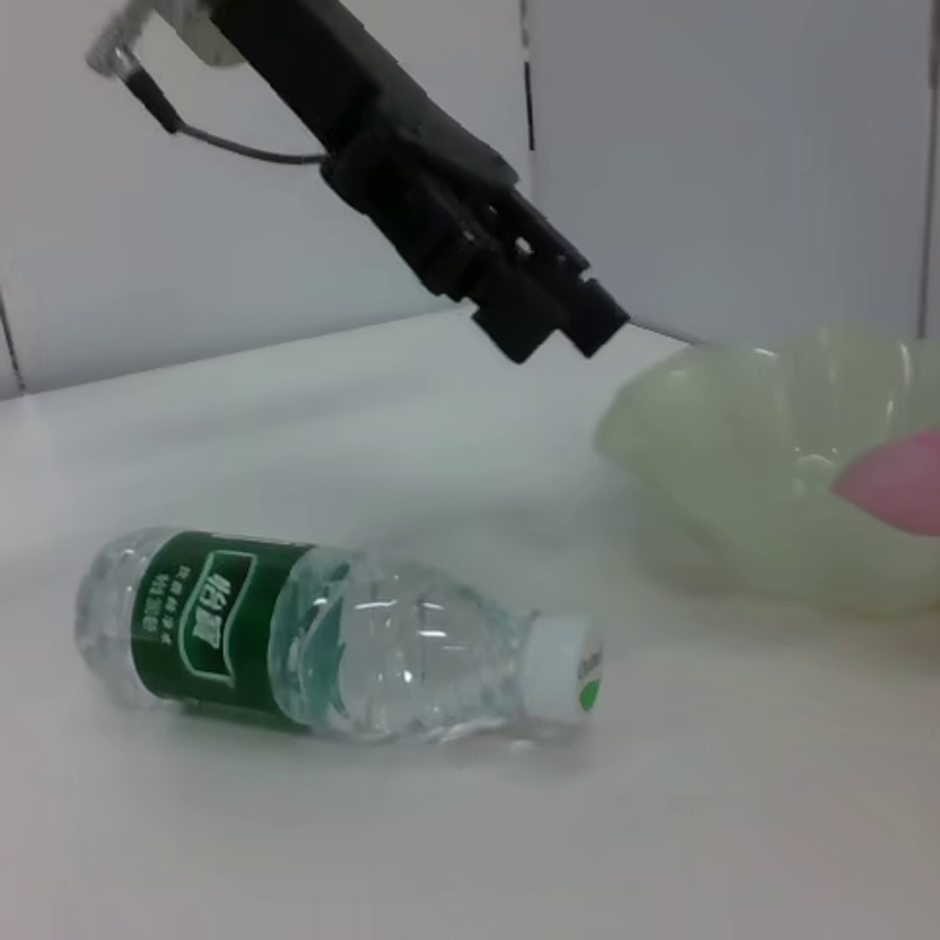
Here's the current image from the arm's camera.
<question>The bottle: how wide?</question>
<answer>59 mm</answer>
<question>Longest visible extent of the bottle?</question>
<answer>180 mm</answer>
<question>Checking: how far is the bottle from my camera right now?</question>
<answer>368 mm</answer>
